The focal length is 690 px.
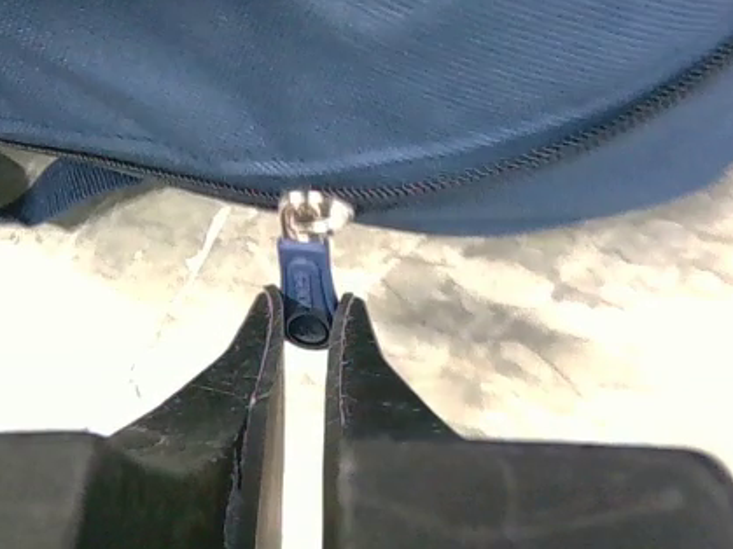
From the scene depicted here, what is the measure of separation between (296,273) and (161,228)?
99 mm

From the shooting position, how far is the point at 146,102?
125 millimetres

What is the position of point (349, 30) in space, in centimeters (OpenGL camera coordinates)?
(-0.3, 3.9, -10.7)

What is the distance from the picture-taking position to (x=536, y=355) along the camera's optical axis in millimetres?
200

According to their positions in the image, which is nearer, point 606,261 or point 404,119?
point 404,119

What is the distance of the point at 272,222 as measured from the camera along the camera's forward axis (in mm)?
211

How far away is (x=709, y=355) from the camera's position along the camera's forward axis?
196mm

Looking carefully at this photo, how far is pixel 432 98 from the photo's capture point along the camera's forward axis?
11.2cm

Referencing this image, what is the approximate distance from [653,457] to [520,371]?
16.9 cm

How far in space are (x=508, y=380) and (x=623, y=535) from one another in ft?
0.561

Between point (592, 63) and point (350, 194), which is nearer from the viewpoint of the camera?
point (592, 63)

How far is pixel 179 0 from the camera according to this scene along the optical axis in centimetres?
11.3

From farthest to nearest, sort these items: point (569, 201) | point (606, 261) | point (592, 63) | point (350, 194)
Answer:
point (606, 261)
point (569, 201)
point (350, 194)
point (592, 63)

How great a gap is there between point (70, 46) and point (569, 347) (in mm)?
150

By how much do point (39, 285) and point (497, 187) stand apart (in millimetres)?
153

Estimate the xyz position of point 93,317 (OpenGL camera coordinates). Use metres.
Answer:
(-0.085, -0.013, -0.213)

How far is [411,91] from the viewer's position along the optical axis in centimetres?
11.2

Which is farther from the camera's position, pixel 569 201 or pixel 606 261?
pixel 606 261

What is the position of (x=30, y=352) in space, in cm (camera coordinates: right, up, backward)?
(-10.5, -2.4, -21.3)

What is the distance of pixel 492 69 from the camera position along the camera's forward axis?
0.107m

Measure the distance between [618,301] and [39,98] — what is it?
0.159 meters

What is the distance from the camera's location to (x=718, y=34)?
109 millimetres

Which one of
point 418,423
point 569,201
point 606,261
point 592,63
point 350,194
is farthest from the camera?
point 606,261
